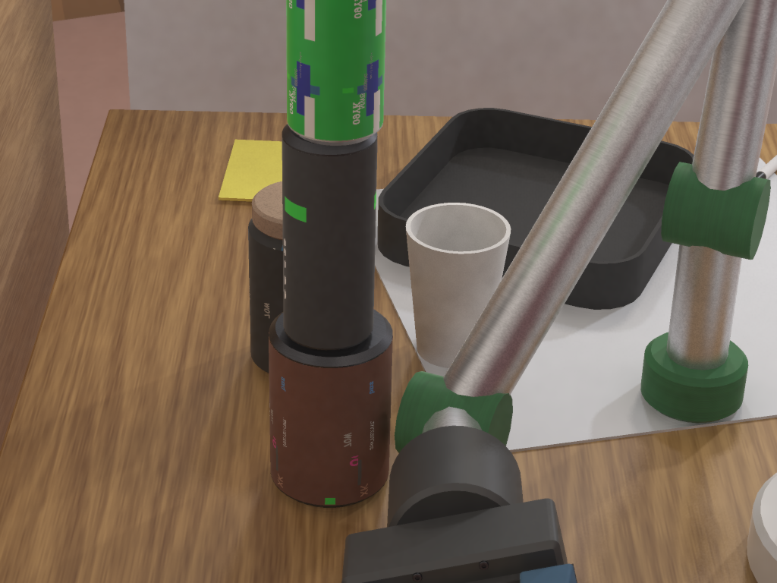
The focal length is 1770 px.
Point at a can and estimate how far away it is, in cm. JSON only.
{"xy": [330, 417], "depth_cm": 104.4}
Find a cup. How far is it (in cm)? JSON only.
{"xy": [453, 275], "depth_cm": 116.7}
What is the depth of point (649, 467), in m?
1.13
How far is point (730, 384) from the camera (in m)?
1.15
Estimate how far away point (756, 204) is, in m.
1.09
